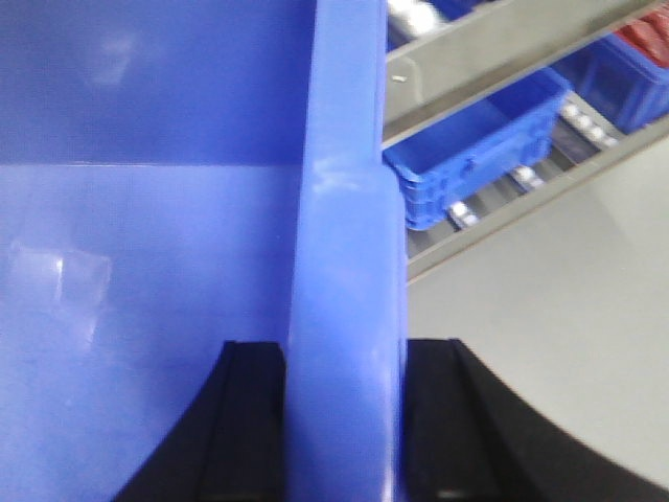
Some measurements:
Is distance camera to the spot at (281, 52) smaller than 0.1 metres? No.
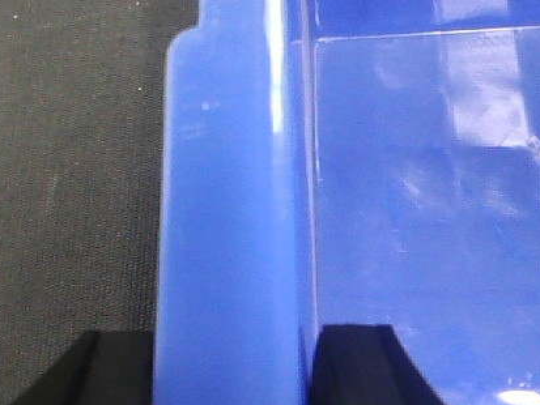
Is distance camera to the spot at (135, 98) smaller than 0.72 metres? Yes.
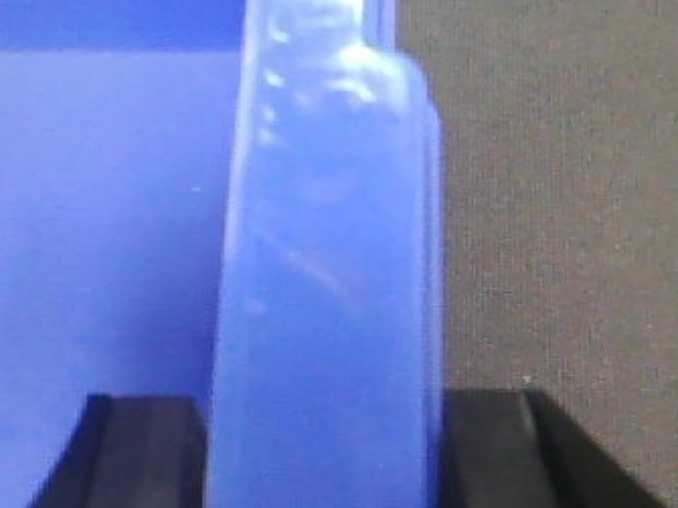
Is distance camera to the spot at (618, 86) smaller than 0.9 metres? Yes.
